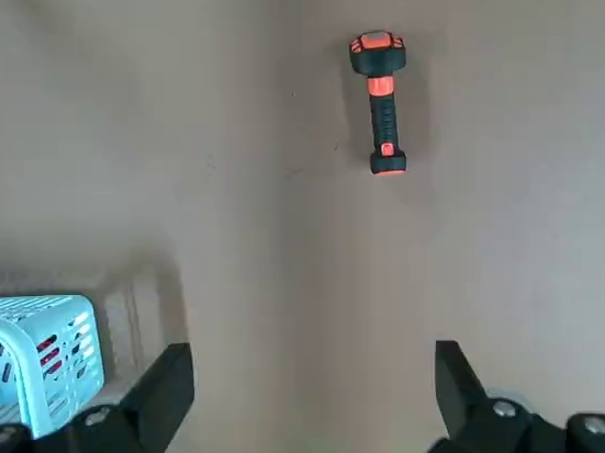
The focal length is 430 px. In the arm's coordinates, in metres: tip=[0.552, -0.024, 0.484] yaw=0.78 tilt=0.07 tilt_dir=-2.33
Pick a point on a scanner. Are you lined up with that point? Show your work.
Scanner: pixel (387, 112)
Where the gripper would land: (358, 194)
Gap right in the picture ≈ 0.040 m
Gap up in the picture ≈ 0.114 m
Picture right, in the arm's axes = (cos(yaw), sin(yaw)) = (cos(0.78), sin(0.78)) = (0.711, 0.703)
Picture up, in the arm's axes = (-sin(yaw), cos(yaw)) = (-0.703, 0.711)
Move = gap right × picture right + gap up × picture up = 0.040 × (0.711, 0.703) + 0.114 × (-0.703, 0.711) = (-0.052, 0.109) m
Target = tip + move = (0.552, -0.024) + (-0.052, 0.109) = (0.500, 0.085) m
Length of the move = √((-0.052)² + 0.109²) = 0.121 m
Lined up (within 0.02 m)? 0.121 ≥ 0.02, so no
